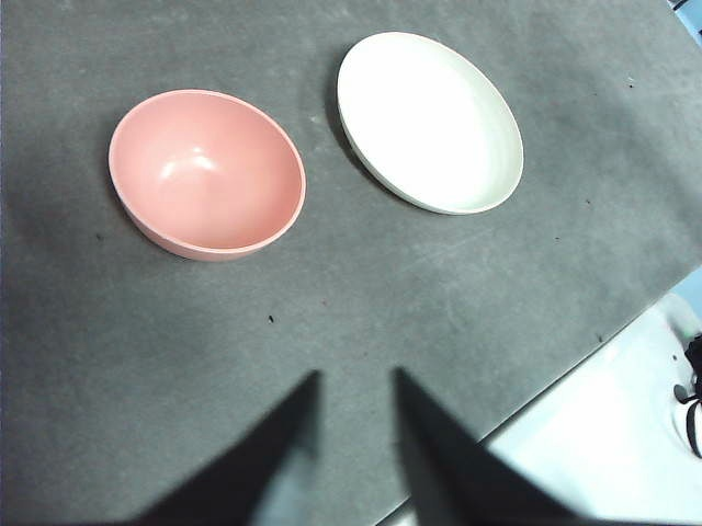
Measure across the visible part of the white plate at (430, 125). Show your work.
Real size ≈ 19.9 cm
Edge pixels: (352, 49), (503, 200)
Apparent size = √((503 - 352)² + (200 - 49)²) = 214 px
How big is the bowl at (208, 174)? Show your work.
Real size ≈ 11.9 cm
Edge pixels: (167, 92), (248, 253)
Apparent size = √((248 - 167)² + (253 - 92)²) = 180 px
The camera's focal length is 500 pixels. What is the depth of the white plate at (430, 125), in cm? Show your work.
Distance from the camera = focal length · real size / apparent size = 500 · 19.9 / 214 = 46.5 cm
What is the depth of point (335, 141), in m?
0.443
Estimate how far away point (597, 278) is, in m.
0.518
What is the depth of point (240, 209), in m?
0.367
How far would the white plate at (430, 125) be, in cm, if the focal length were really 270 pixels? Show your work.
Distance from the camera = focal length · real size / apparent size = 270 · 19.9 / 214 = 25.1 cm
